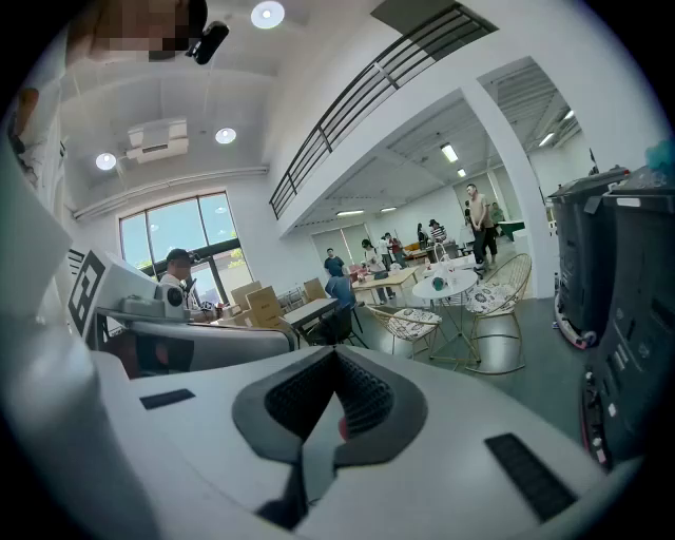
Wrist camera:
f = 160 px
Query: please estimate depth for pixel column 213, row 187
Report lengths in centimeters.
Result: 338cm
Query: Locate any table with one point.
Result: column 448, row 286
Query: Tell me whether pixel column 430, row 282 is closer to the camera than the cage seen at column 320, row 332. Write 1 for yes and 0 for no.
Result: not found
Query: camera to pixel column 216, row 276 distance pls
Report lengths in centimeters.
Result: 351cm
